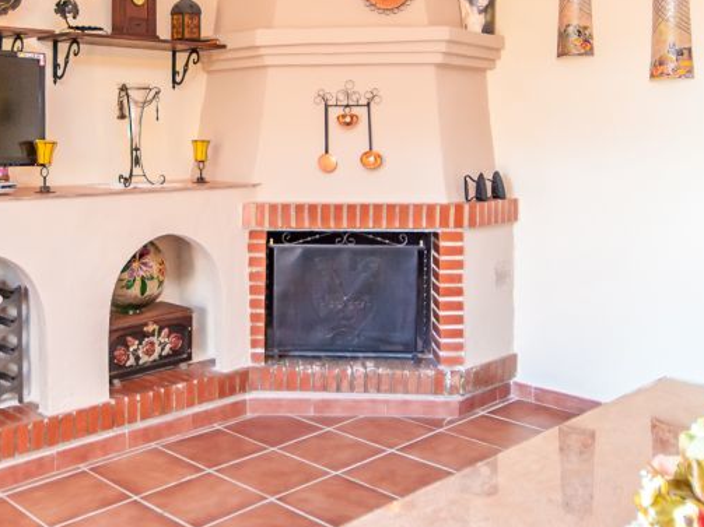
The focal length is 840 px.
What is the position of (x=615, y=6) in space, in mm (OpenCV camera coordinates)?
(1119, -1132, 3745)

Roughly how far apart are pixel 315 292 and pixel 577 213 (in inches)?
48.9

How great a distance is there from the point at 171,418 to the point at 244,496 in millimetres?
676

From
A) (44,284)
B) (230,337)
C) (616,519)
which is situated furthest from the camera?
(230,337)

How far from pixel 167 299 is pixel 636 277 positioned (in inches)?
83.2

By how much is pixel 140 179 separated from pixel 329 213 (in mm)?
884

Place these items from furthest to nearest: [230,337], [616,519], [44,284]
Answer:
[230,337]
[44,284]
[616,519]

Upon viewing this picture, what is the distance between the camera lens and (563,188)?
4051mm

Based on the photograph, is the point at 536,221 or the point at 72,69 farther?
the point at 536,221

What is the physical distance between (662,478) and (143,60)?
3138mm

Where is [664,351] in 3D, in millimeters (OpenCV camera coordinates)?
(1268, 338, 3846)

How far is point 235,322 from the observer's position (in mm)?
3838

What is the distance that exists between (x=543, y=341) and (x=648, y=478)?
299 centimetres

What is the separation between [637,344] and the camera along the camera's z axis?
3.92 metres

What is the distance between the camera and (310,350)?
13.2 ft

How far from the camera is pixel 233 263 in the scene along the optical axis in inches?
150

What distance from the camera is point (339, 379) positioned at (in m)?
3.95

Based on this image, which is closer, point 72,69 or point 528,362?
point 72,69

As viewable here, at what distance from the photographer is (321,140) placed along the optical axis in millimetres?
3857

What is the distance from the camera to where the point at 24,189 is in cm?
322

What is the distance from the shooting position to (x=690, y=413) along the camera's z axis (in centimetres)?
209

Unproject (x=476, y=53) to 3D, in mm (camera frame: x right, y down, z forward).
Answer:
(570, -1003, 4004)

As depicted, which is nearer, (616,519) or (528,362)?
(616,519)
